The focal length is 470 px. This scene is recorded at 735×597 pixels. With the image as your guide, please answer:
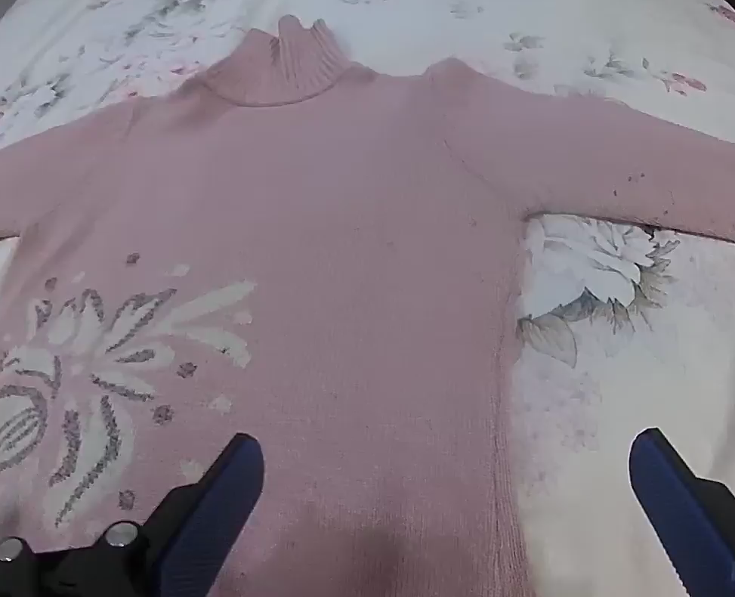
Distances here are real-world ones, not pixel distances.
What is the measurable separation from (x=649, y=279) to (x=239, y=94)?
0.404 m

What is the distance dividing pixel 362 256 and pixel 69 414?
0.227m

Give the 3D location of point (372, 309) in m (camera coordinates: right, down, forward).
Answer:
(0.003, 0.006, 0.277)

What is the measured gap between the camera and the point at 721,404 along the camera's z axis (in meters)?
0.212

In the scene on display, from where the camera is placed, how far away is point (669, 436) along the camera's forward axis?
210 mm

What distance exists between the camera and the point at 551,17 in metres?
0.457

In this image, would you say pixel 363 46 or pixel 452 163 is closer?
pixel 452 163

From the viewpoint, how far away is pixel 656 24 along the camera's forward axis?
1.538 ft

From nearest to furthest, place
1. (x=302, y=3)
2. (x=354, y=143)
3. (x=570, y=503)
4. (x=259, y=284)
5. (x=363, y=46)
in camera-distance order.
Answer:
(x=570, y=503) < (x=259, y=284) < (x=354, y=143) < (x=363, y=46) < (x=302, y=3)

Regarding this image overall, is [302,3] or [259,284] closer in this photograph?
[259,284]

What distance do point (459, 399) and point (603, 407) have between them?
81mm

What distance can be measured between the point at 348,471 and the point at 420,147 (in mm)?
243

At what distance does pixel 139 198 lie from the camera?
0.361 meters

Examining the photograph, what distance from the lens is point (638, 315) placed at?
9.90 inches

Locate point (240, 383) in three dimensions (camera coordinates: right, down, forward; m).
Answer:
(-0.075, 0.048, 0.261)

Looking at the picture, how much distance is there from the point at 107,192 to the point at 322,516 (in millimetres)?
329

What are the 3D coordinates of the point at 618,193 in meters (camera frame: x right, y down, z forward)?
(0.182, -0.079, 0.300)

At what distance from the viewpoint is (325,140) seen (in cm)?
37.0

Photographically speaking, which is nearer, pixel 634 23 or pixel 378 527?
pixel 378 527

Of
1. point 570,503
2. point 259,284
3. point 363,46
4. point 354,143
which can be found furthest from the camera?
point 363,46

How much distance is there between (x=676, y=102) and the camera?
36.4cm

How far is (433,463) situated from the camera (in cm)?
22.2

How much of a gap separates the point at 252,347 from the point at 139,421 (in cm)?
8.6
